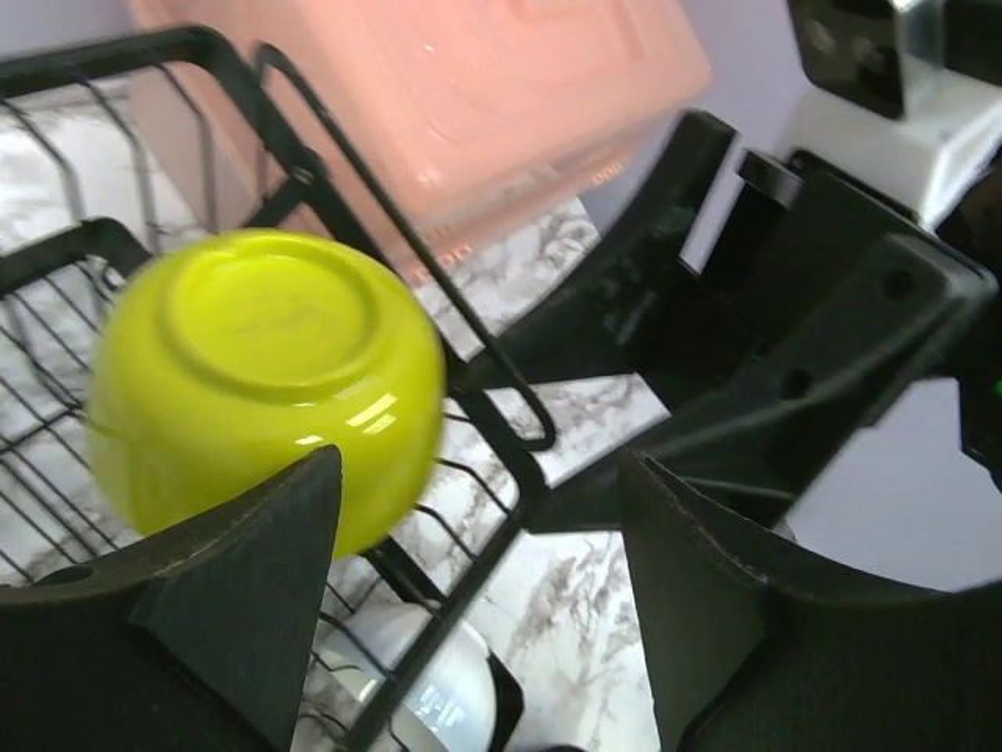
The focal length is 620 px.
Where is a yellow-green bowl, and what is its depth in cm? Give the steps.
Location: (255, 348)
Endpoints: (94, 367), (442, 410)
Span in pixels = √((442 − 94)² + (410 − 367)²) = 351 px
Physical span ≈ 9.2 cm
Distance from the camera = focal length × physical span ÷ span in pixels = 620 × 9.2 ÷ 351 = 16.3 cm
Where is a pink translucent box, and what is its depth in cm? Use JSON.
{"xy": [489, 110], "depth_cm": 33.9}
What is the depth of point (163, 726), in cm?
7.3
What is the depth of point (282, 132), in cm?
21.4
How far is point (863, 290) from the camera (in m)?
0.151
